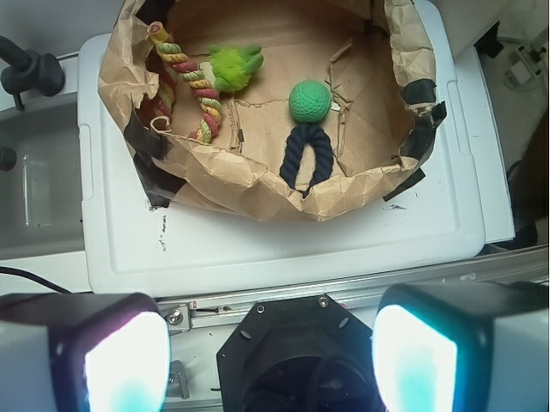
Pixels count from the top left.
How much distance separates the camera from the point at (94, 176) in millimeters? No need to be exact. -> 299
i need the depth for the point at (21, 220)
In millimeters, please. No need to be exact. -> 314
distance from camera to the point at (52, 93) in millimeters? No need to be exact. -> 313
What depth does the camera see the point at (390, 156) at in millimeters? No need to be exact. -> 289
